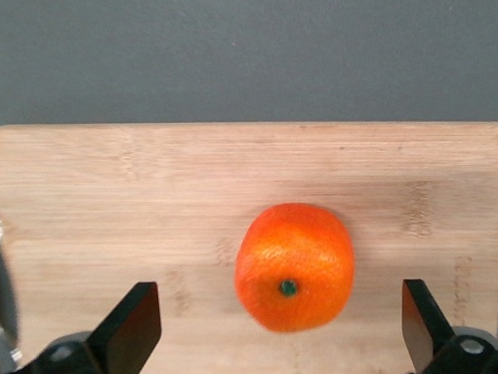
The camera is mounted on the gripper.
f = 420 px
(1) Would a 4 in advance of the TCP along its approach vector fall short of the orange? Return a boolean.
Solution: false
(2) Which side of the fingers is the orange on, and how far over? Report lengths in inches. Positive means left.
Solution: -0.1
